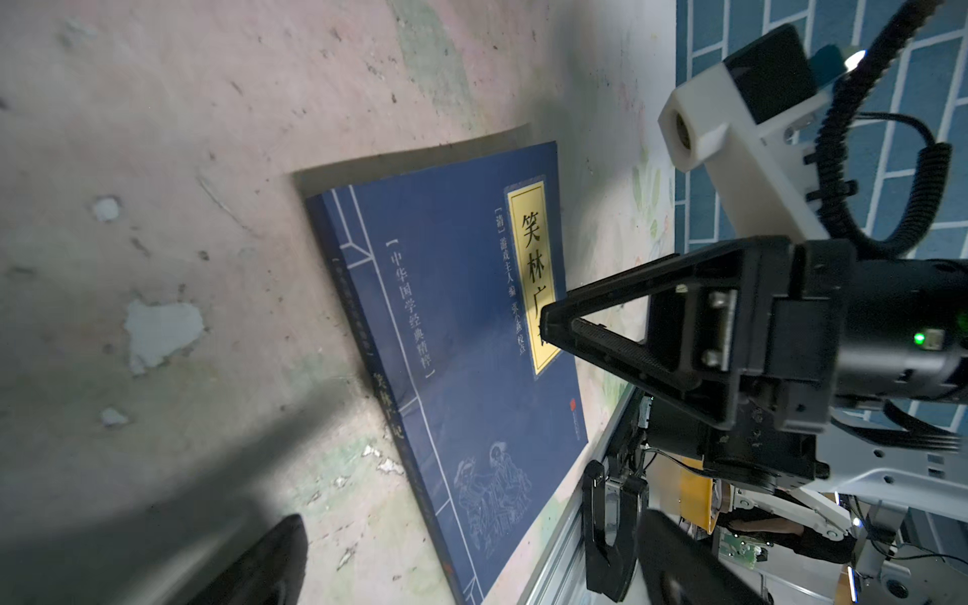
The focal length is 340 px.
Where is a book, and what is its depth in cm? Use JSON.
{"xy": [441, 242], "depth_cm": 12.6}
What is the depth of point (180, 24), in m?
0.076
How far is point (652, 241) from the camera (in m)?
0.424
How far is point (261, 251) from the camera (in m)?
0.091
